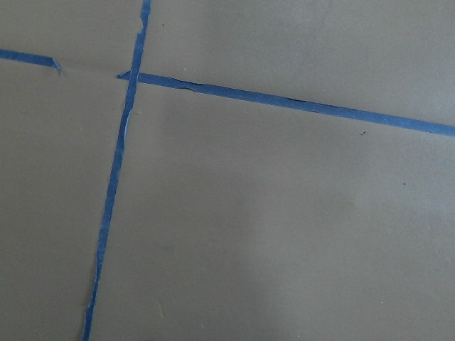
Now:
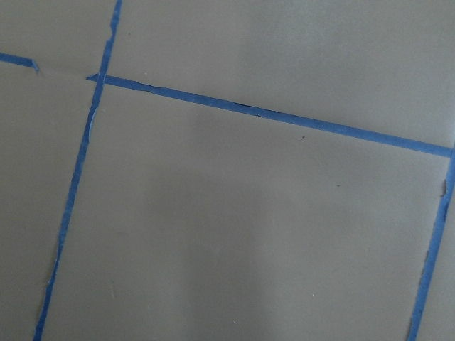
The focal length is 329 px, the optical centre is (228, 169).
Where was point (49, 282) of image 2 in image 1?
[88, 305]
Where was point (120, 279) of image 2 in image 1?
[169, 297]
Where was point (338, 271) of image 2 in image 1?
[407, 274]
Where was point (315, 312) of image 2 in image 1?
[384, 319]
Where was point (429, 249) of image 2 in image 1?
out of view
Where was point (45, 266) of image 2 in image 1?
[82, 288]
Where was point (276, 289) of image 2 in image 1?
[342, 298]
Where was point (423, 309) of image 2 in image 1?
out of view
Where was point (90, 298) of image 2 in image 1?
[136, 319]
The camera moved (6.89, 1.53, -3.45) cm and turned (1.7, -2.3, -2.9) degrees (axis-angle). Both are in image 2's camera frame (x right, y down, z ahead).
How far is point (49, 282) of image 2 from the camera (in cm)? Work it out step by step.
Match in image 1: (88, 305)
Lens distortion: small
With the camera's turn undone = (88, 305) rotated by (-1.7, 2.3, 2.9) degrees = (95, 307)
Disparity in x = 95 - 49 = 46 px
Pixels from centre = 95 - 228 = -133 px
Depth = (focal length · move right - pixels from centre · move ahead) / disparity = (329 · 6.89 - (-133) · (-3.45)) / 46 = (2266.81 - 458.85) / 46 = 1807.96 / 46 = 39.3 cm
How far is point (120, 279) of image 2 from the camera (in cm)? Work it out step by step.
Match in image 1: (169, 297)
Lens distortion: small
With the camera's turn undone = (169, 297) rotated by (-1.7, 2.3, 2.9) degrees = (175, 305)
Disparity in x = 175 - 120 = 55 px
Pixels from centre = 175 - 228 = -53 px
Depth = (focal length · move right - pixels from centre · move ahead) / disparity = (329 · 6.89 - (-53) · (-3.45)) / 55 = (2266.81 - 182.85) / 55 = 2083.96 / 55 = 37.9 cm
